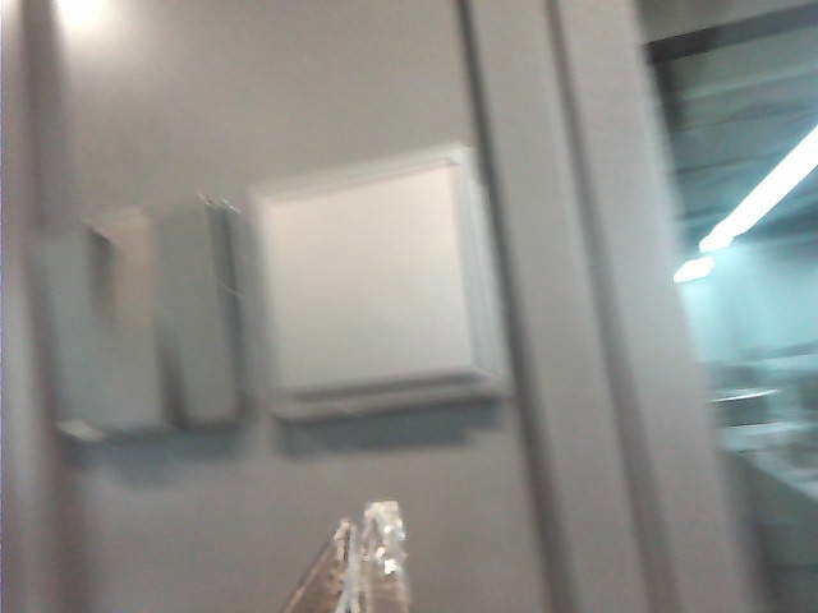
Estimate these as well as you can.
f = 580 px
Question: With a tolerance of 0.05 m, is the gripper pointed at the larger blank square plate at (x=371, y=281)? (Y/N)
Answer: Y

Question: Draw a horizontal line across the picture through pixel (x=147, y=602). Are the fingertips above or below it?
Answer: above

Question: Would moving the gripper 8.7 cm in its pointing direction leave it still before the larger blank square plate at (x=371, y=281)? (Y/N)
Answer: Y

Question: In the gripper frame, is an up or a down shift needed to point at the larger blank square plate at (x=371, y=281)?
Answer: down

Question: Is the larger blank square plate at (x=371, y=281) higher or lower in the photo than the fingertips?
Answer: higher

